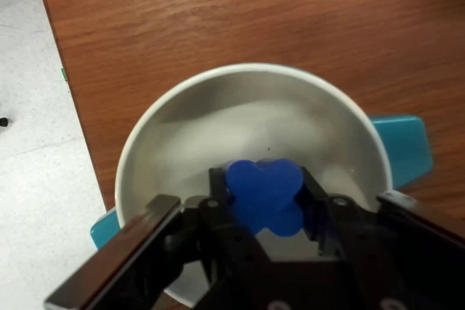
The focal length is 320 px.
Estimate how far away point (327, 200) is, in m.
0.129
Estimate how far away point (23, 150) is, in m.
1.061
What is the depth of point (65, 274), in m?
1.162
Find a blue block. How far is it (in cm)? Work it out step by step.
Location: (265, 193)
Edges: (263, 160), (264, 229)
Size in the image = √((264 − 263)² + (229 − 160)²) = 69 px
Actual size ≈ 3.3 cm
Distance from the camera = focal length × actual size / size in the image = 320 × 3.3 / 69 = 15.3 cm
